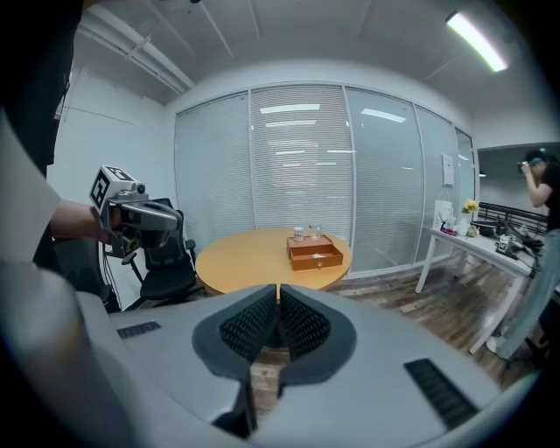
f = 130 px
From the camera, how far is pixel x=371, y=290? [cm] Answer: ~125.2 centimetres
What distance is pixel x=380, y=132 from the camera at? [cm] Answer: ~115.5 centimetres
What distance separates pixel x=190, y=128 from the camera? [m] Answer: ~1.308 metres
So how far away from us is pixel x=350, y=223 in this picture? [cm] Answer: ~142.0 centimetres
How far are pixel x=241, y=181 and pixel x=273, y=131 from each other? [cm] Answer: ~64.8 centimetres
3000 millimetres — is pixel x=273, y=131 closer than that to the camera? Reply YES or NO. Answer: YES
